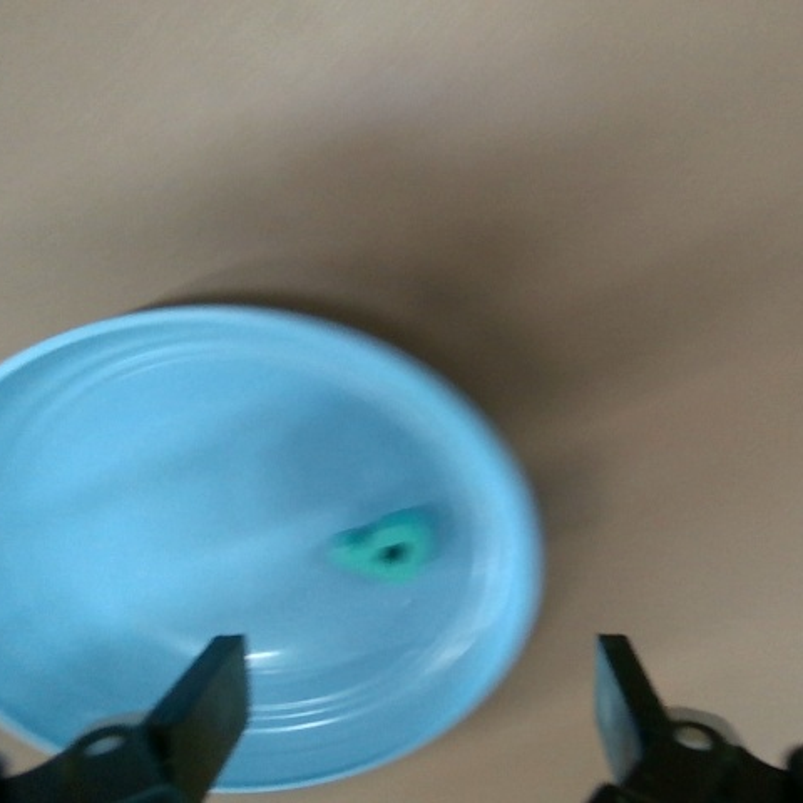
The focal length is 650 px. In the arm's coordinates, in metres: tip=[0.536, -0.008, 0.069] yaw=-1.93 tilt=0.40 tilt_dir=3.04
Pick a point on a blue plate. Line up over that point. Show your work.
Blue plate: at (124, 502)
Spot straight below the gripper: (411, 500)
Gap right in the image ≈ -0.095 m
Gap up in the image ≈ 0.007 m
Image right, in the arm's axes = (cos(yaw), sin(yaw)) = (cos(-1.93), sin(-1.93)) = (-0.352, -0.936)
Image up, in the arm's axes = (-sin(yaw), cos(yaw)) = (0.936, -0.352)
Move = gap right · image right + gap up · image up = -0.095 · (-0.352, -0.936) + 0.007 · (0.936, -0.352) = (0.040, 0.086) m
Target = tip + move = (0.536, -0.008) + (0.040, 0.086) = (0.576, 0.078) m
Length of the move = √(0.040² + 0.086²) = 0.095 m
Lined up before moving (within 0.02 m)? 0.095 ≥ 0.02, so no
